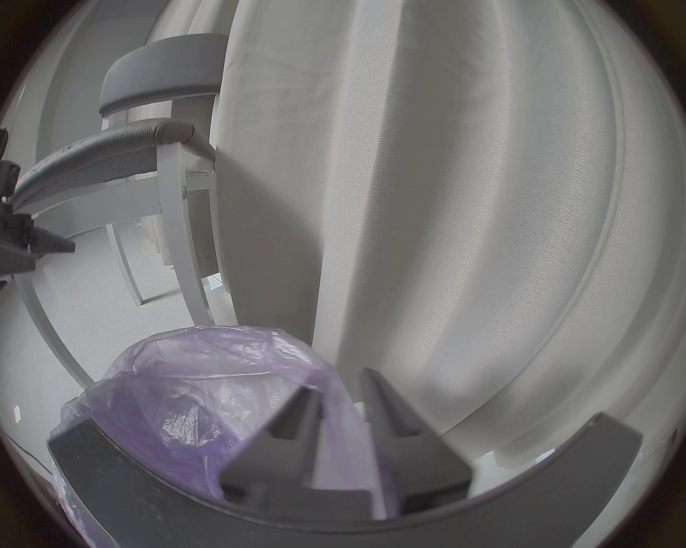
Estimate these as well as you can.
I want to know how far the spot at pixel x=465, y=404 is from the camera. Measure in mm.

145 millimetres

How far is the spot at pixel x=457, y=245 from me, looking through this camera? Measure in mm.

146 millimetres

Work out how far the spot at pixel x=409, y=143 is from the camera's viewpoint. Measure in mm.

112 millimetres

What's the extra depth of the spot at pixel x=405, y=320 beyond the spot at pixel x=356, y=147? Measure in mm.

74 millimetres

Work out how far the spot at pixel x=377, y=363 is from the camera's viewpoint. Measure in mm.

244 millimetres

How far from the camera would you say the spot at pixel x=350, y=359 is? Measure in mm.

224 millimetres

